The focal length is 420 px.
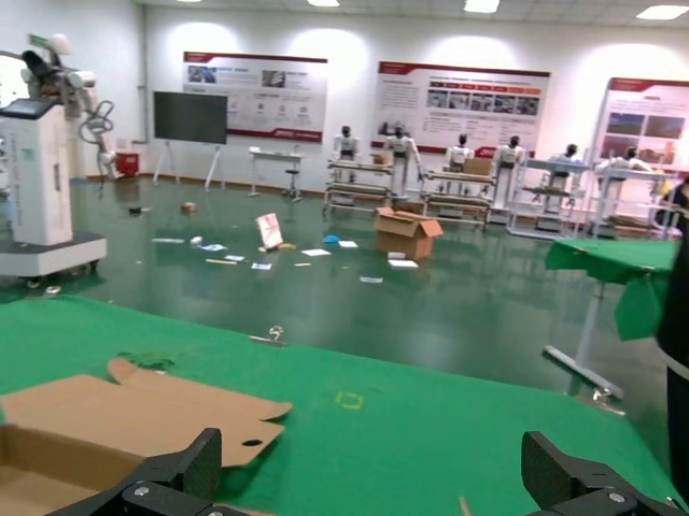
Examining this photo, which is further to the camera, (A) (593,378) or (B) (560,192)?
(B) (560,192)

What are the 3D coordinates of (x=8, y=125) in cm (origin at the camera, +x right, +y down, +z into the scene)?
(-212.8, -85.3, 261.9)

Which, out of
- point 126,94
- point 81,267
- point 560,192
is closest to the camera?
point 81,267

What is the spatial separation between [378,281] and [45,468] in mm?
3162

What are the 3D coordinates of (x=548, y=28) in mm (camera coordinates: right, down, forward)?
(2762, -3187, 5714)

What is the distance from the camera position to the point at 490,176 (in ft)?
18.770

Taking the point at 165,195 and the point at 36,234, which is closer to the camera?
the point at 36,234

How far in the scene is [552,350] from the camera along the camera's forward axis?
2.563 m

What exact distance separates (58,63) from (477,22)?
5.340 m

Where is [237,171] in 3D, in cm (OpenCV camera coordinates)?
(-186.7, -152.6, 719.4)

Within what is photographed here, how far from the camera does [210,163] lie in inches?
278.46

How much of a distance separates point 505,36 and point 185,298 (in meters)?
5.629

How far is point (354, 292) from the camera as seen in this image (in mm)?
3274

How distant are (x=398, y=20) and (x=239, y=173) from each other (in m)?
3.463

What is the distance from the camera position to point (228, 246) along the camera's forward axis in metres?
4.131

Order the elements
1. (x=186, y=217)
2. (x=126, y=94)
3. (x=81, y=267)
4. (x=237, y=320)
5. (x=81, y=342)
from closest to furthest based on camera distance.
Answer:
(x=81, y=342)
(x=237, y=320)
(x=81, y=267)
(x=186, y=217)
(x=126, y=94)

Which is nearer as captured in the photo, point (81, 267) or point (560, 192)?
point (81, 267)

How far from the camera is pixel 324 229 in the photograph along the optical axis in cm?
504.3

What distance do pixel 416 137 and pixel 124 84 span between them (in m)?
4.670

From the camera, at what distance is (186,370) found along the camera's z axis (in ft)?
2.278

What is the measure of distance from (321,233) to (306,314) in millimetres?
2133

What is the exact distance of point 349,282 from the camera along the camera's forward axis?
3.470m

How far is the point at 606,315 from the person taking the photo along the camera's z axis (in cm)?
320.6
